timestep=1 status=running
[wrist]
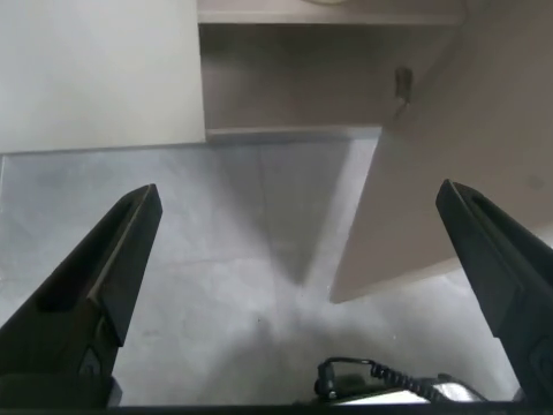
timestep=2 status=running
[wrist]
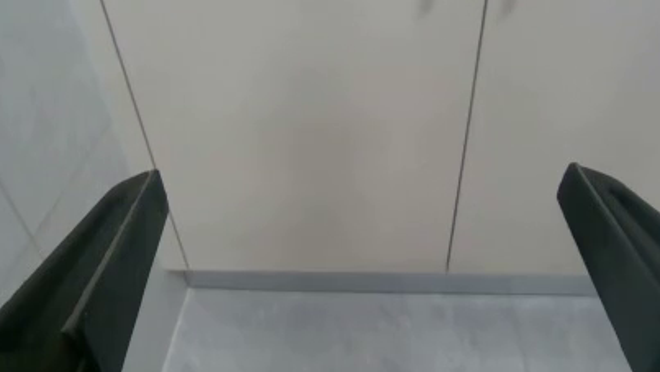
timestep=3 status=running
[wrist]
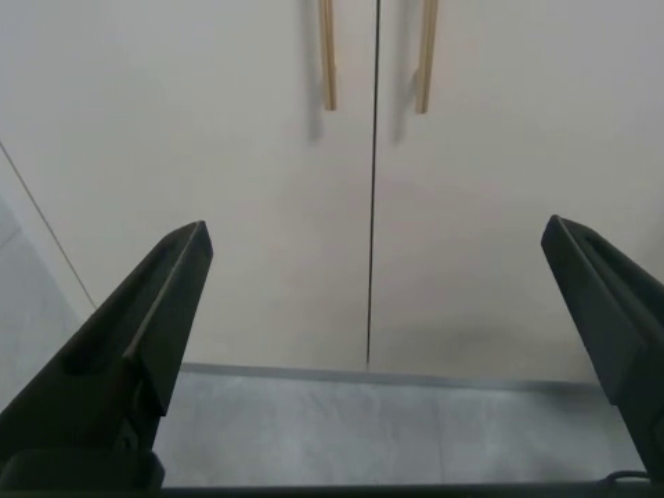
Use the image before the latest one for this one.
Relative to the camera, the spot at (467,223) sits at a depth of 734 millimetres.
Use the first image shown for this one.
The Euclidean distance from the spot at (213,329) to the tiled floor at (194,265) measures 136 millimetres.
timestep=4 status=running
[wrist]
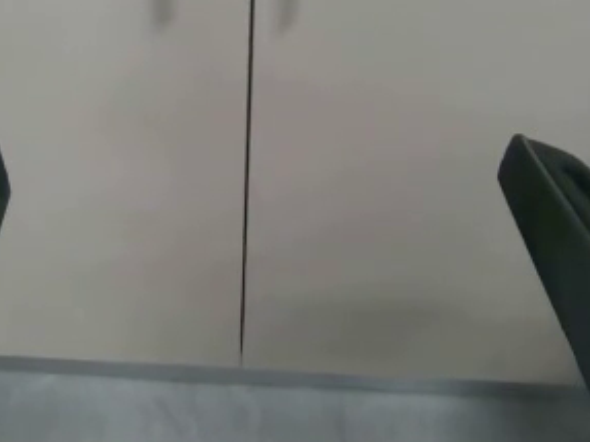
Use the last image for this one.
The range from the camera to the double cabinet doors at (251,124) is 479 millimetres.
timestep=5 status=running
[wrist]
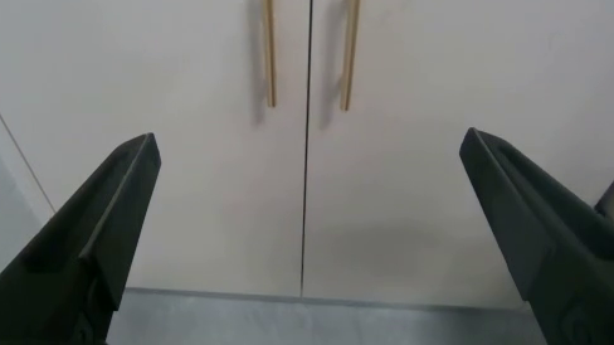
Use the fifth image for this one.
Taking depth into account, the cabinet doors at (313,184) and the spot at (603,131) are 351 millimetres apart.
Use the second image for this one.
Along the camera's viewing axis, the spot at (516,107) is 615 millimetres out.
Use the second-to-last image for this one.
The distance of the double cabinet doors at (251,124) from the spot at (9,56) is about 173 millimetres.
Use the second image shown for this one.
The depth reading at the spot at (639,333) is 102 millimetres.
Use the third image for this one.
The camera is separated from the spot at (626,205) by 462 millimetres.
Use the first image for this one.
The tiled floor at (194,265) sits 784 millimetres from the camera.
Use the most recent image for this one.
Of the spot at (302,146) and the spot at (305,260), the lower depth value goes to the spot at (302,146).
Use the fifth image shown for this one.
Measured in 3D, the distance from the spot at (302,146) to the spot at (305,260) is 244 millimetres.
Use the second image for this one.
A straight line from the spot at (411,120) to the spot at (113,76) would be 341 millimetres long.
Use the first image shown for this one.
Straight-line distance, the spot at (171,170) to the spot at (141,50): 377 millimetres.
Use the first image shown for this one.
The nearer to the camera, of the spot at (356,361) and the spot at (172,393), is the spot at (356,361).
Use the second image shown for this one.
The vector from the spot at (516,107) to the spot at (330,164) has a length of 230 millimetres.
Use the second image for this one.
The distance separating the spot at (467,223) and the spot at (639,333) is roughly 646 millimetres.
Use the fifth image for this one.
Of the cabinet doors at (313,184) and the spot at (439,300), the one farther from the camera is the spot at (439,300).
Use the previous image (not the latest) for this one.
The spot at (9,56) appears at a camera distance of 424 millimetres.
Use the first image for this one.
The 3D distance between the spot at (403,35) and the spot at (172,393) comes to 821 millimetres.
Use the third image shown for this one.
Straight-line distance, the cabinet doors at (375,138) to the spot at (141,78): 215 millimetres.
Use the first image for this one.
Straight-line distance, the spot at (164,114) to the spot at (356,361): 507 millimetres.
